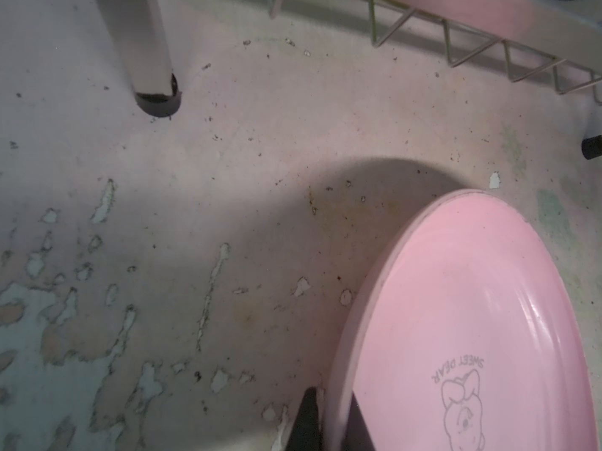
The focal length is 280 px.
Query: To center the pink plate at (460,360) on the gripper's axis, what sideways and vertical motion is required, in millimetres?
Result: 71 right, 34 down
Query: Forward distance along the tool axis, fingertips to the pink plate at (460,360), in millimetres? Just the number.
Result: 44
